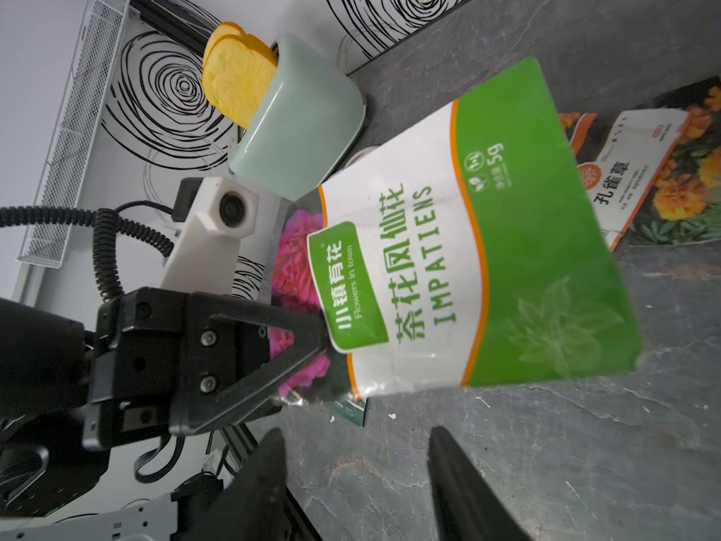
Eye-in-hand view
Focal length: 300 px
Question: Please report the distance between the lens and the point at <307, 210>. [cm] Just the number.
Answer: 17.2

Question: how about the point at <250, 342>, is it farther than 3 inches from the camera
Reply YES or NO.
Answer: YES

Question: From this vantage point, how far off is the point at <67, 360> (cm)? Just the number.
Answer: 17.2

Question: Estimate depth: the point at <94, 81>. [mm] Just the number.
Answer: 515

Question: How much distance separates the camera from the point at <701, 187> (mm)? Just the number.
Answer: 209

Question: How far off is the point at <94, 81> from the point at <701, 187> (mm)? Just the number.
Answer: 798

